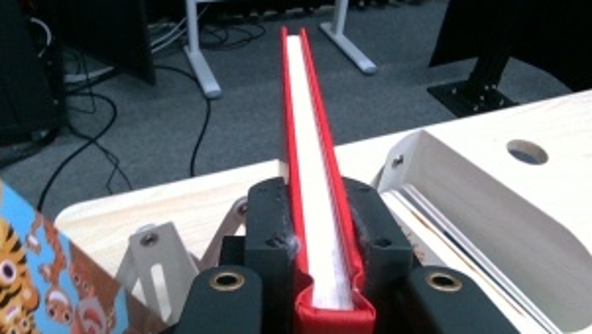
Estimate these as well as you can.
The camera's distance to the surface at (583,67) comes out to 57.0 inches.
The camera's distance to the red book at (321,244) comes out to 3.2 inches.
The depth at the surface at (353,193) is 3.8 inches.
The surface at (583,67) lies at a distance from the surface at (353,193) of about 65.6 inches.
From the red book at (321,244) to the surface at (575,24) it is 66.9 inches.
Measured from the camera, the surface at (461,323) is 2.4 inches away.
Comparing the surface at (575,24) with the surface at (408,171), the object at greater depth is the surface at (575,24).
Seen from the camera, the surface at (59,128) lies at a depth of 59.9 inches.
